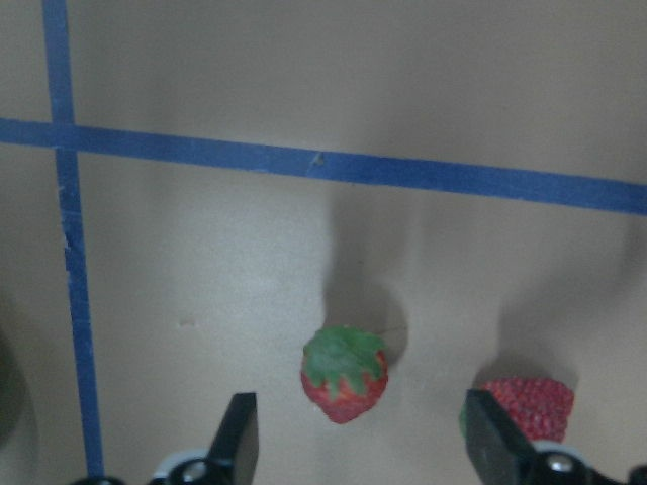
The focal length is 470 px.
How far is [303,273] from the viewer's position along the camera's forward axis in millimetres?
177

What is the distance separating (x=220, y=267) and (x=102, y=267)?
2.07 inches

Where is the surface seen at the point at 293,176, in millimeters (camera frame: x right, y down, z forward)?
(-11, -24, 166)

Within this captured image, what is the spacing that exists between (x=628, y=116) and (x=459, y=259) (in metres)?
0.066

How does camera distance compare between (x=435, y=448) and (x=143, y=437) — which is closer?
(x=435, y=448)

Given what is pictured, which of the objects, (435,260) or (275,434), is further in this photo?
(275,434)

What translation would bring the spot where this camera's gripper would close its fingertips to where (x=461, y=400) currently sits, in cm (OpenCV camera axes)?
(4.0, 0.2, 1.9)

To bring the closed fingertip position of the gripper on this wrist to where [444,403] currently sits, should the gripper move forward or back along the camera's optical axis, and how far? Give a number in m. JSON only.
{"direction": "forward", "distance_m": 0.021}

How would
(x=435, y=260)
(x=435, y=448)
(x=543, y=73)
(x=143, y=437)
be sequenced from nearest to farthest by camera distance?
(x=543, y=73) → (x=435, y=260) → (x=435, y=448) → (x=143, y=437)

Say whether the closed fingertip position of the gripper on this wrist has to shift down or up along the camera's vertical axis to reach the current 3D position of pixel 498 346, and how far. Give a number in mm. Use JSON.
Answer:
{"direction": "up", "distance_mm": 21}

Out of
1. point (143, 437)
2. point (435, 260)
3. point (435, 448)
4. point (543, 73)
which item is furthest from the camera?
point (143, 437)

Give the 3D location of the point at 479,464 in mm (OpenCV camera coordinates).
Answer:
(46, 66, 140)

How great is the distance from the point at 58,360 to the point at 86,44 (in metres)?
0.137

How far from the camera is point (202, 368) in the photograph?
19.9 centimetres

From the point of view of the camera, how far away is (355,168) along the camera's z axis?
16.1cm

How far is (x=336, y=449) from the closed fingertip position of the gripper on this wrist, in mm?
47

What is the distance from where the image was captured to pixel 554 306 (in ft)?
0.531

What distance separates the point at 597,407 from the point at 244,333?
0.444 ft

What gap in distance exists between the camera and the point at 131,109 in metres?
0.171

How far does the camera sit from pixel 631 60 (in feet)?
0.447

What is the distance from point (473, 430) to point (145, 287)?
135mm

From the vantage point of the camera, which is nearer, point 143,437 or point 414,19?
point 414,19

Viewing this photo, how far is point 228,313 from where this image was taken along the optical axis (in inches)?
7.41

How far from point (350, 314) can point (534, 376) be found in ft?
0.232

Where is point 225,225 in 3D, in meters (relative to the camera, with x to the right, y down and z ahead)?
(-0.037, -0.007, 0.177)

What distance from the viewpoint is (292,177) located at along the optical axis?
0.167 metres

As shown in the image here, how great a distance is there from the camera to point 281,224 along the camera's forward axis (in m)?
0.173
